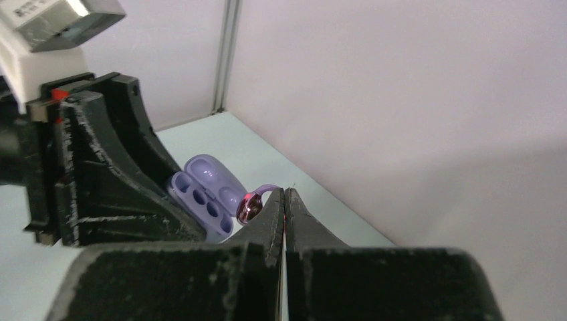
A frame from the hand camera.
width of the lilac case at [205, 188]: 6 centimetres
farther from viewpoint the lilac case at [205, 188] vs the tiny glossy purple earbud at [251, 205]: The lilac case
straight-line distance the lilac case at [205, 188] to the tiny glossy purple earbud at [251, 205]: 8 centimetres
